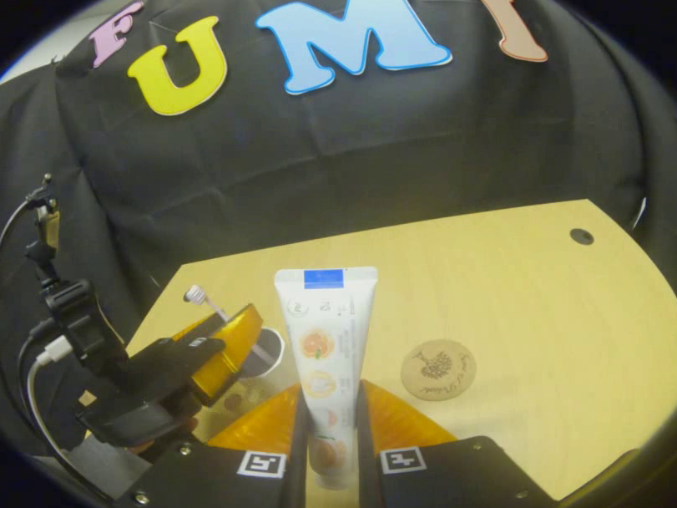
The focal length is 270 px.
Prompt: I want to know how far the point at 342,63 is from the camera. Answer in a sentence.
Response: From where the picture was taken, the point at 342,63 is about 0.428 m away.

Prompt: I want to know how far the point at 456,344 is from the camera. Answer in a sentence.
Response: From where the picture was taken, the point at 456,344 is about 0.310 m away.

Prompt: I want to know how far the point at 558,226 is from the camera. Answer in a sentence.
Response: From where the picture was taken, the point at 558,226 is about 0.423 m away.

Prompt: I want to know how far the point at 434,382 is from the camera. Answer in a sentence.
Response: From where the picture was taken, the point at 434,382 is about 0.273 m away.

Prompt: I want to know how far the point at 497,104 is from the camera. Answer in a sentence.
Response: From where the picture was taken, the point at 497,104 is about 0.412 m away.

Prompt: I want to know how far the point at 138,215 is from the camera. Answer in a sentence.
Response: From where the picture was taken, the point at 138,215 is about 0.703 m away.

Prompt: What is the direct line distance between the point at 342,63 and the point at 497,104? Answer in a sentence.
Response: The distance separating the point at 342,63 and the point at 497,104 is roughly 0.340 m.

Prompt: What's the camera's distance to the point at 184,170? Answer in a sentence.
Response: From the lens, the point at 184,170 is about 0.616 m away.

